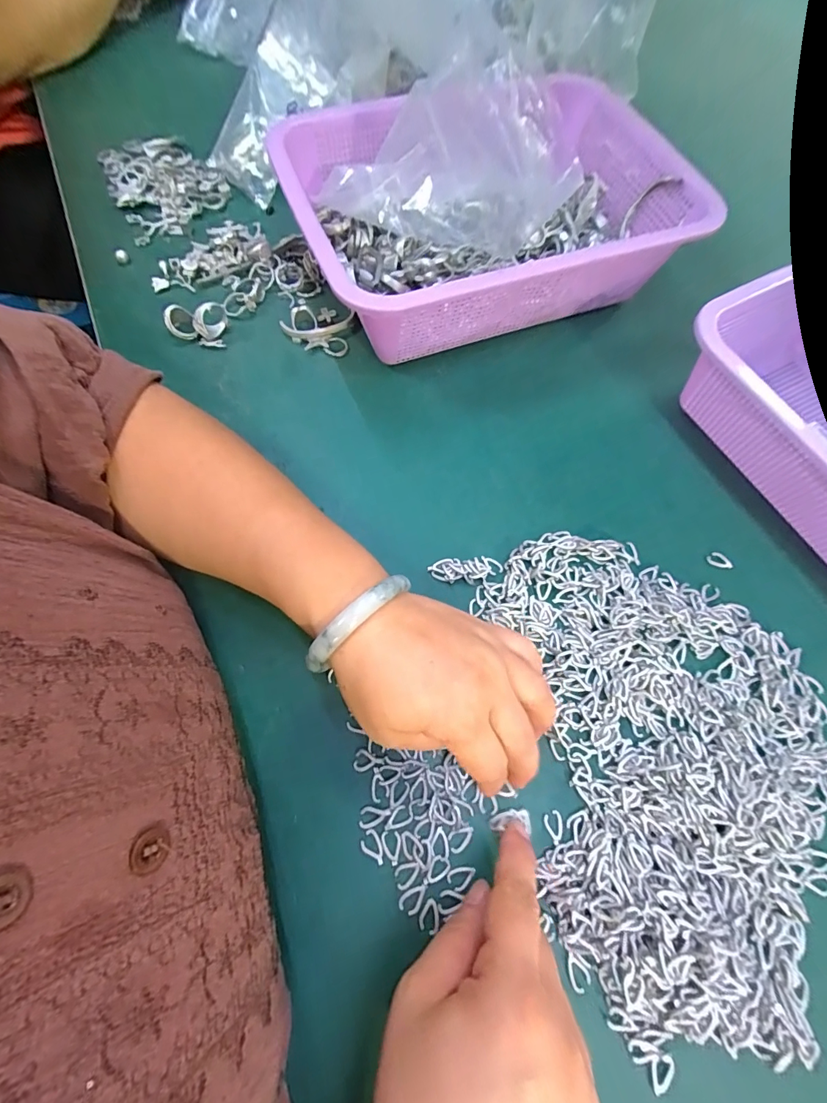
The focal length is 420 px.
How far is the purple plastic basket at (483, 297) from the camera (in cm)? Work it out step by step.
Endpoints: (311, 251), (676, 150)
True size ≈ 31.5 cm
Size in pixels = √((676 − 311)² + (251 − 150)²) = 379 px
Depth = focal length × true size / size in pixels = 420 × 31.5 / 379 = 34.9 cm
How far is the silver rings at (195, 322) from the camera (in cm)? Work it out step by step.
Endpoints: (164, 324), (228, 324)
True size ≈ 5.1 cm
Size in pixels = 228 − 164 = 64 px
Depth = focal length × true size / size in pixels = 420 × 5.1 / 64 = 33.5 cm
